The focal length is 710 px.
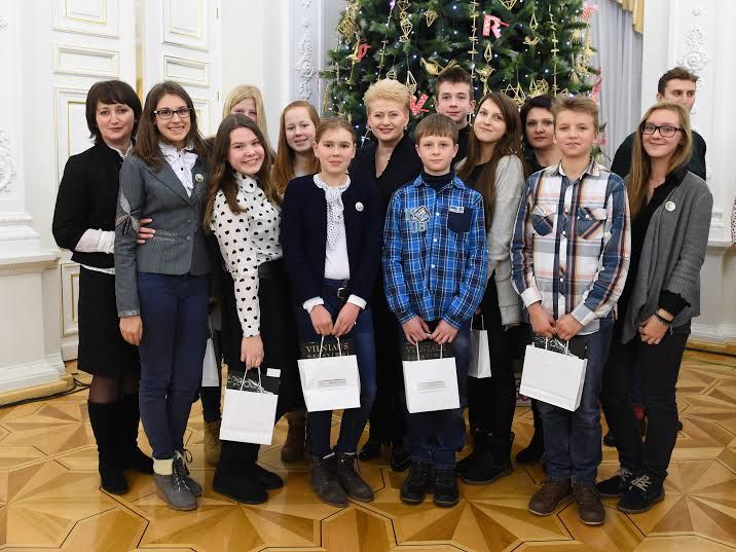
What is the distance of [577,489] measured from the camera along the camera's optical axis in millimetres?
2539

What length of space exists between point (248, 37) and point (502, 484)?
3.64m

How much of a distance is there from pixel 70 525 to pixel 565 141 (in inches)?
83.5

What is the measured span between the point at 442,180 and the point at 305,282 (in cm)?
59

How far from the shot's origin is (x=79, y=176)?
8.18 feet

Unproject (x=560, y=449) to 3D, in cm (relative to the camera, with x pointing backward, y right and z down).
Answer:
(-256, 69, 62)

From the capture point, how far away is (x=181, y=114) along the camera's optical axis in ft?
7.97

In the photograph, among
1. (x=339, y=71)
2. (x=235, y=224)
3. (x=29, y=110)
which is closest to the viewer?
(x=235, y=224)

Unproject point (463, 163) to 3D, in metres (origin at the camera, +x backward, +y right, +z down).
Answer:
(-2.82, 0.37, -0.44)

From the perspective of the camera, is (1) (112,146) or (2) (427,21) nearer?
(1) (112,146)

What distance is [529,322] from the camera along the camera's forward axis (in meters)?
2.57

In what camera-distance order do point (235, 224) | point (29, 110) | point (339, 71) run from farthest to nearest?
point (339, 71) → point (29, 110) → point (235, 224)

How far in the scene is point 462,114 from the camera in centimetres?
294

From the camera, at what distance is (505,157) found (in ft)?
8.79

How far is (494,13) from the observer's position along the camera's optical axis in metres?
4.28

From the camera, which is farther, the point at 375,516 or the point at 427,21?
the point at 427,21

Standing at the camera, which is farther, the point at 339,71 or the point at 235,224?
the point at 339,71

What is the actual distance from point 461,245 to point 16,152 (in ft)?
8.42

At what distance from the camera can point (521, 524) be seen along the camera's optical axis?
246 cm

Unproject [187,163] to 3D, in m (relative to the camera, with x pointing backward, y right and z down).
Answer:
(-2.51, -0.64, -0.39)

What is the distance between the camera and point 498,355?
274cm

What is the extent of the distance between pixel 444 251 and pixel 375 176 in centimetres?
47

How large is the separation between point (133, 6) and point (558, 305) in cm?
351
